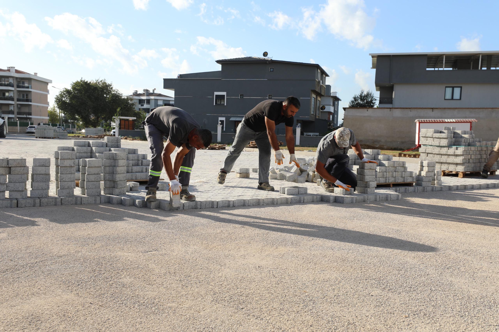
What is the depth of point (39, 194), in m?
6.219
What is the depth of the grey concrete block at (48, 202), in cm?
624.6
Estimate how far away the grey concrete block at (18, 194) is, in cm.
608.6
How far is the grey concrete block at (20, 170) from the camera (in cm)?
601.6
